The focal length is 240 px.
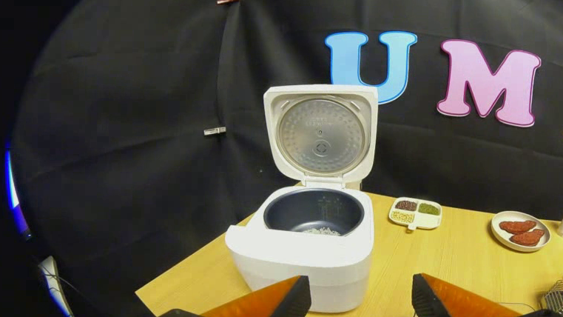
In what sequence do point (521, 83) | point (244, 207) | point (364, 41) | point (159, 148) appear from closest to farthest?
point (521, 83), point (364, 41), point (159, 148), point (244, 207)

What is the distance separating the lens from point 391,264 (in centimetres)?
42.0

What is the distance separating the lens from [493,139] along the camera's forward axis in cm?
52.2

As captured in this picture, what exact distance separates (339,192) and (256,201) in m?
0.671

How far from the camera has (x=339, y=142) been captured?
486 mm

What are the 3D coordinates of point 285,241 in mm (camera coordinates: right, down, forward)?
(1, 129, 313)

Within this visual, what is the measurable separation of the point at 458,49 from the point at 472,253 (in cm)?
69.4

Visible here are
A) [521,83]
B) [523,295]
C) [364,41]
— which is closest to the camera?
[523,295]

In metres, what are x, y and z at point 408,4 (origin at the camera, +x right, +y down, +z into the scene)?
(0.365, -0.615, 0.559)

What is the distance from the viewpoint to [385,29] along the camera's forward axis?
63.5 centimetres

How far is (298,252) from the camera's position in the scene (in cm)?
29.1

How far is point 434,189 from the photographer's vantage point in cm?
68.5

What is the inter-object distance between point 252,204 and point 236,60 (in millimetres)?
745

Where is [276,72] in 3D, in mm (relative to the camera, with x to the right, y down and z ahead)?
(-41, -382, 893)

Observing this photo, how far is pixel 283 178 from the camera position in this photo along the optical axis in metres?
1.034

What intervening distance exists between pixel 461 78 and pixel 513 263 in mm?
640

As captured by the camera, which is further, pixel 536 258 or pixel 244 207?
pixel 244 207

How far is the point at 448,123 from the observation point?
0.605 metres

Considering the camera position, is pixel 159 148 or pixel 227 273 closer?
pixel 227 273

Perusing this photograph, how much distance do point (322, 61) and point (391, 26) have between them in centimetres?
28.7

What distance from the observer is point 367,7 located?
0.638 metres

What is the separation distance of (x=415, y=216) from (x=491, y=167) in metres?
0.344

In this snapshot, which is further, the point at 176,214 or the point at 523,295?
the point at 176,214
